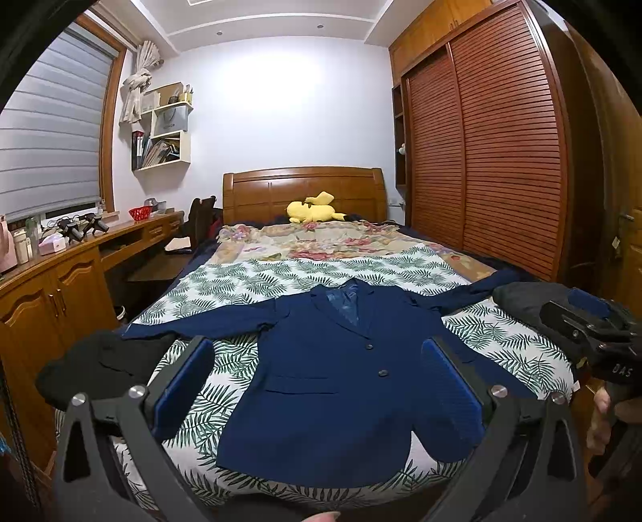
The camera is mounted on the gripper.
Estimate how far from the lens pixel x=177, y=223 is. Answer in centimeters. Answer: 187.8cm.
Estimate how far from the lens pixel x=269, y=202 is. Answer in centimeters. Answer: 202.0cm.
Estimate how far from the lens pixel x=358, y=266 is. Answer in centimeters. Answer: 108.2cm.
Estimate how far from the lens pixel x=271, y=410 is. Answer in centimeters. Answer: 34.0cm.
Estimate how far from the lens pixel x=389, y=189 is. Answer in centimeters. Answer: 225.2cm.
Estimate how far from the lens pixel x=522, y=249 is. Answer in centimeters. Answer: 80.8cm.
